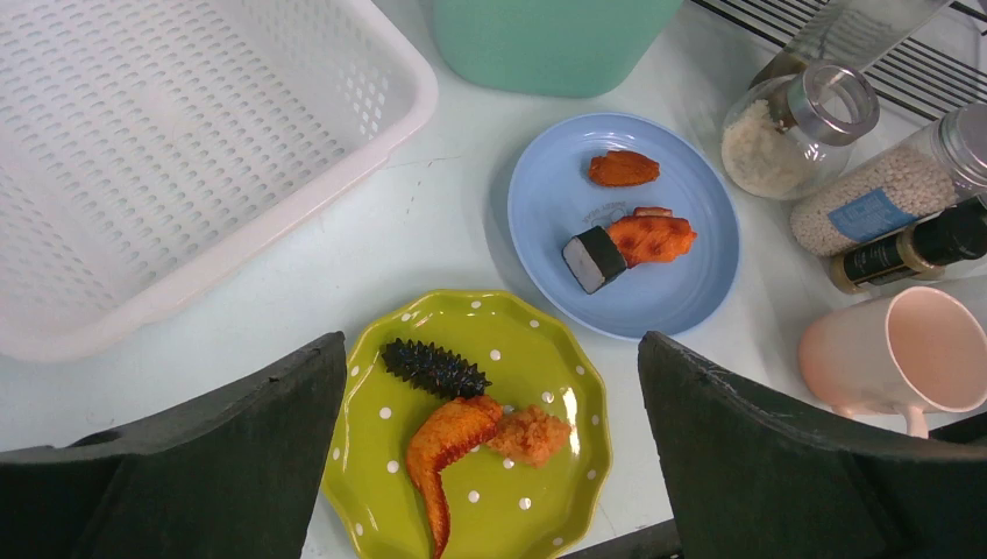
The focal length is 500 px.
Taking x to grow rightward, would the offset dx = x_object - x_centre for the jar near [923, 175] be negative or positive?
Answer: Positive
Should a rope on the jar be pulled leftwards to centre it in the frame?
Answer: Yes
